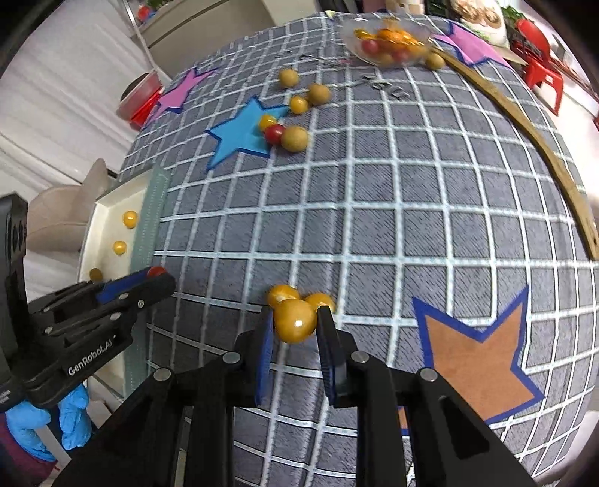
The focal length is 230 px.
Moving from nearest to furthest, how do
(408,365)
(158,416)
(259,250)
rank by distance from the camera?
(158,416) → (408,365) → (259,250)

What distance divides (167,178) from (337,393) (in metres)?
0.31

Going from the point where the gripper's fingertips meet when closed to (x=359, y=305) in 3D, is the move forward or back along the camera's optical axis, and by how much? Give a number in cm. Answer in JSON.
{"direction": "forward", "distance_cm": 2.3}

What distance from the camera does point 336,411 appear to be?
135 millimetres

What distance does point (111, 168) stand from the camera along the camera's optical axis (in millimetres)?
1192

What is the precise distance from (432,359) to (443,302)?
0.04 meters

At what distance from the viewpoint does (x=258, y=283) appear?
0.602 ft

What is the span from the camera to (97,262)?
0.970ft

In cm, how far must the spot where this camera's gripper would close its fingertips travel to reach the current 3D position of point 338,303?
4.2

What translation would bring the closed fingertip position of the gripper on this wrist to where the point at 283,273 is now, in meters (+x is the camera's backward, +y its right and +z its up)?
(-0.049, -0.009, 0.022)

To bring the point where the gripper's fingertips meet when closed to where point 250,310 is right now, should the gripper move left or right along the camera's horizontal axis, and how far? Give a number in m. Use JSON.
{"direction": "left", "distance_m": 0.036}

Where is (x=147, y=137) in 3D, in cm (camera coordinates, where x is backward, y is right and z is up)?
(-35.8, -30.1, 24.2)

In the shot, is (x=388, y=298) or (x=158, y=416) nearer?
(x=158, y=416)

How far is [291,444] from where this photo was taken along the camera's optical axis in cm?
13.5

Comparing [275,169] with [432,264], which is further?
[275,169]

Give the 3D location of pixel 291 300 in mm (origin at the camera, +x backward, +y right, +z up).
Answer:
(-121, -1, -24)

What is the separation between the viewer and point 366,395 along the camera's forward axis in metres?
0.06

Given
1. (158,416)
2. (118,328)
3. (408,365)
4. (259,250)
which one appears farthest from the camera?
(259,250)

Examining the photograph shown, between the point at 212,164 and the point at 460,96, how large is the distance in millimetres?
306

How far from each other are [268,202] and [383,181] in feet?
0.33

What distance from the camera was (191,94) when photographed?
0.35 metres

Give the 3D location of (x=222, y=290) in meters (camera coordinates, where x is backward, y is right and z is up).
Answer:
(-0.194, -0.062, -0.030)

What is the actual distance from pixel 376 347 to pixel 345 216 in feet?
0.32

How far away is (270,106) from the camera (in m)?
0.24

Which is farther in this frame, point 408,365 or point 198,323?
point 198,323

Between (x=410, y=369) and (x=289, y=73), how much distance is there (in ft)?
1.09

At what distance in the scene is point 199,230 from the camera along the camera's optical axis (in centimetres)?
22.2
